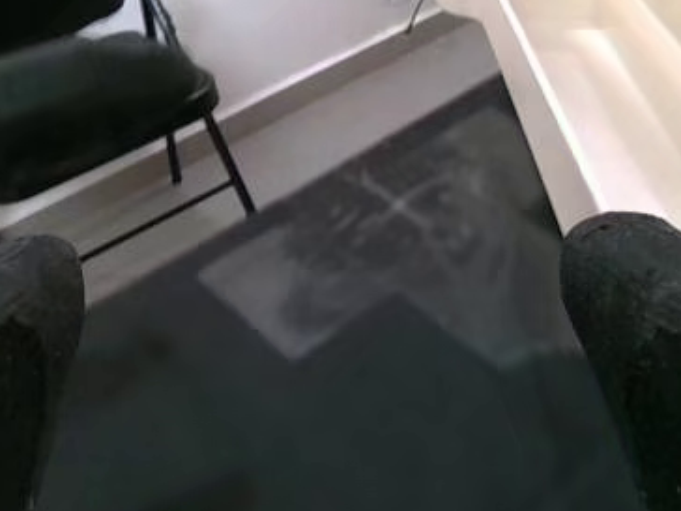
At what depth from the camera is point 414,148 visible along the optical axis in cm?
30.8

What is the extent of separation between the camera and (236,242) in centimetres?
27.6

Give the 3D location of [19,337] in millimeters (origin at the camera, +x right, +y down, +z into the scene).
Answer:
(-33, 9, 77)

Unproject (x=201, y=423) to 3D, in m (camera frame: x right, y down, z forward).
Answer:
(-0.039, 0.047, 0.215)

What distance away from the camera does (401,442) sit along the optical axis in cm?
21.0

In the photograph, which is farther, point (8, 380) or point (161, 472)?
point (161, 472)

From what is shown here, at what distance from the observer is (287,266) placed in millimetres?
265

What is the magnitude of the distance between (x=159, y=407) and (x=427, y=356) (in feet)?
0.26

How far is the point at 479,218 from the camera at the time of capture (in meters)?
0.28

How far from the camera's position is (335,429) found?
0.701ft

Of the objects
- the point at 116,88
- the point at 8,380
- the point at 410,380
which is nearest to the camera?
the point at 8,380

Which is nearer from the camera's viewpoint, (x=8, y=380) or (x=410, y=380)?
(x=8, y=380)

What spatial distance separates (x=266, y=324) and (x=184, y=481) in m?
0.06

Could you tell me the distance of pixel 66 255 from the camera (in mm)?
94

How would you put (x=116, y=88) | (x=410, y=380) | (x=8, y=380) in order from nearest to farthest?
(x=8, y=380), (x=116, y=88), (x=410, y=380)

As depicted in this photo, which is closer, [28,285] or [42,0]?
[28,285]

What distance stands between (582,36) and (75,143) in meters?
0.23

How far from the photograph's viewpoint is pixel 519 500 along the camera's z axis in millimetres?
197

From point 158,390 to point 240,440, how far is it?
0.102ft

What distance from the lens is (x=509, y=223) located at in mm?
274

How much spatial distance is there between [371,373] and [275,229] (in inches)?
3.02

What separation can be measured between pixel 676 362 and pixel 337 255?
7.58 inches

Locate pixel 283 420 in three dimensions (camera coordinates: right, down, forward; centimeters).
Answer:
(-1.6, 4.5, 21.6)
